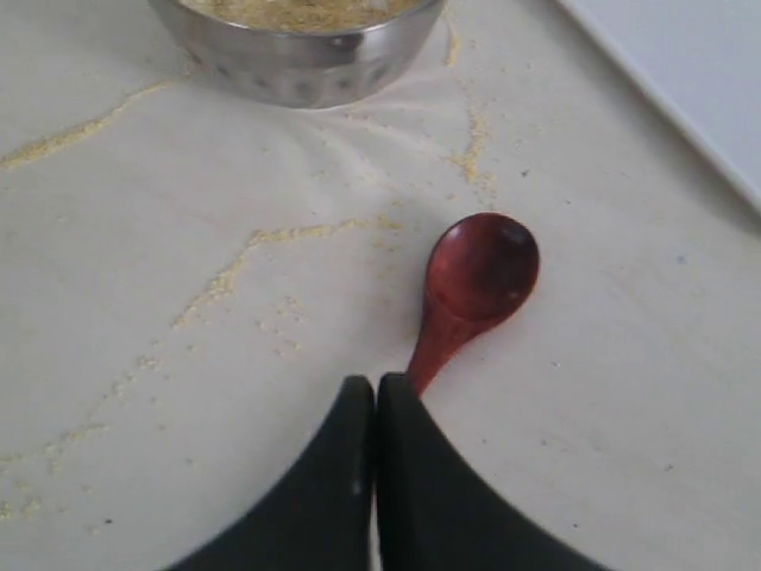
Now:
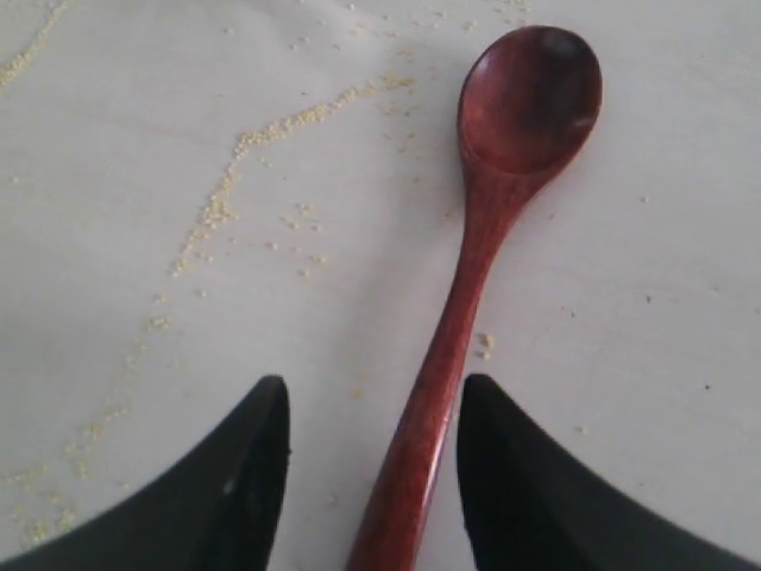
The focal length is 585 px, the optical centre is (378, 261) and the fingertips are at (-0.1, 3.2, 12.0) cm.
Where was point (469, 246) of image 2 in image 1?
[415, 365]
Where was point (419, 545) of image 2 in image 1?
out of view
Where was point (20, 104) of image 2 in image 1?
[82, 160]
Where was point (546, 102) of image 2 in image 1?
[495, 272]
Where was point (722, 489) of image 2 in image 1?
out of view
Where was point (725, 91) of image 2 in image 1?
[633, 299]
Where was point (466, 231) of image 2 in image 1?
[416, 352]
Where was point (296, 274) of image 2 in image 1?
[273, 352]
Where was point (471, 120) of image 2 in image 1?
[437, 269]
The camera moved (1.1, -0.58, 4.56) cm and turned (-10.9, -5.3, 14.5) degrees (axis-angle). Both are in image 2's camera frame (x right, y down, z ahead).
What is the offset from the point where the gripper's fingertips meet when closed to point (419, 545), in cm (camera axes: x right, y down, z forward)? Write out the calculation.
Same point in image 1: out of view, so can't triangulate
Depth ≈ 13.9 cm
Right of the camera = (x − centre x) × depth / focal length = (419 − 378) × 13.9 / 585 = 1.0 cm
Down from the camera = (y − centre y) × depth / focal length = (545 − 261) × 13.9 / 585 = 6.7 cm
From the fingertips = (right, down, depth) − fingertips = (1.0, 6.7, 13.9) − (-0.1, 3.2, 12.0) = (1.1, 3.5, 1.9) cm
Would the fingertips close on that exact spot? no
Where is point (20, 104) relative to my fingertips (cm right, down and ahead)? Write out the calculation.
Same point in image 1: (82, 160)
Lens distortion: small
Without the rotation = (82, 160) rotated by (10.9, 5.3, -14.5) degrees = (107, 121)
Disparity in x = 107 − 20 = 87 px
Pixels from centre = 107 − 378 = -271 px
Depth = (focal length × move right − pixels from centre × move ahead) / disparity = (585 × 1.1 − (-271) × 4.56) / 87 = (643.5 − (-1235.76)) / 87 = 1879.26 / 87 = 21.6 cm
Right of the camera ≈ -13.0 cm
Down from the camera ≈ -5.7 cm
From the fingertips = (right, down, depth) − fingertips = (-13.0, -5.7, 21.6) − (-0.1, 3.2, 12.0) = (-12.9, -8.9, 9.6) cm
Would the fingertips close on that exact spot? no
